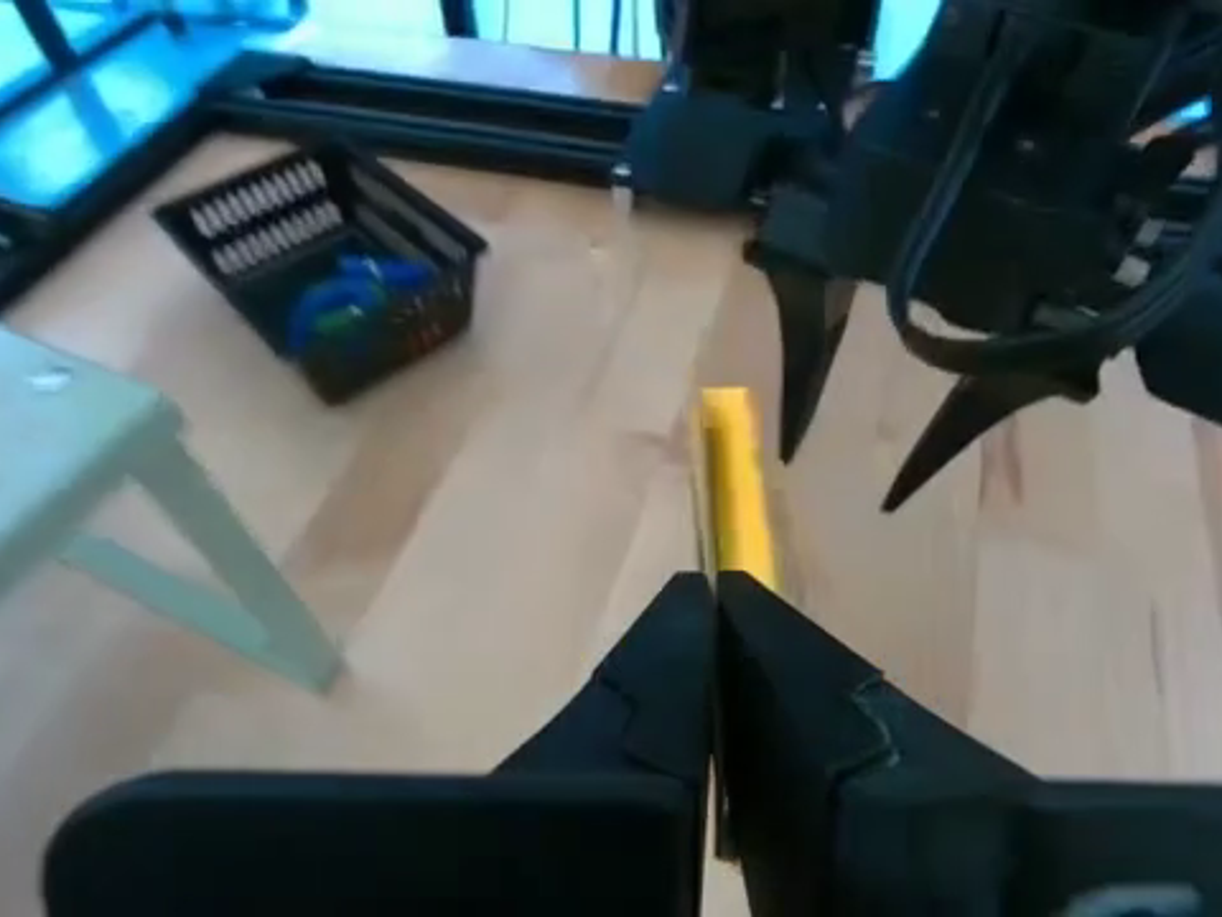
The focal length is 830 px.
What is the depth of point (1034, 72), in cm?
19.2
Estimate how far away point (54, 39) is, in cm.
242.5
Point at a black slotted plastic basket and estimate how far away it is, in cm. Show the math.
Position in the image: (319, 205)
Endpoints: (249, 324), (405, 181)
Size in the image = sqrt((405 - 249)**2 + (324 - 181)**2) = 212 px
Actual size ~ 11.4 cm
Depth = focal length * actual size / size in the image = 830 * 11.4 / 212 = 44.6 cm
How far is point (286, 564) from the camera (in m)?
0.35
